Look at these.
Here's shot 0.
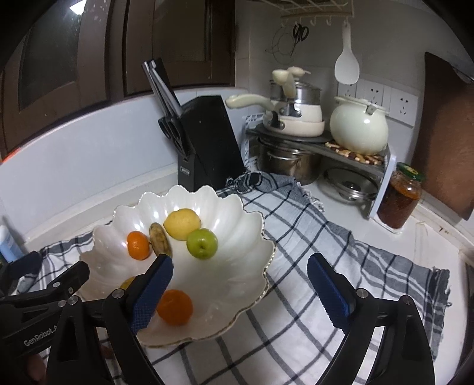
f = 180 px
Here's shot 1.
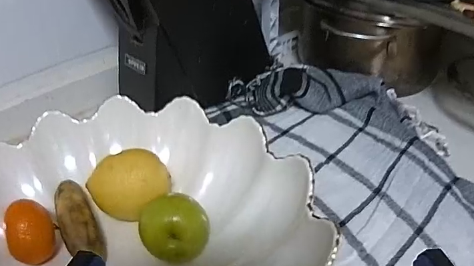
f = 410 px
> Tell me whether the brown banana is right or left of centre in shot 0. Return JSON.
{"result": "left"}
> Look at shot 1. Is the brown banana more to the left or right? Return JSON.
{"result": "left"}
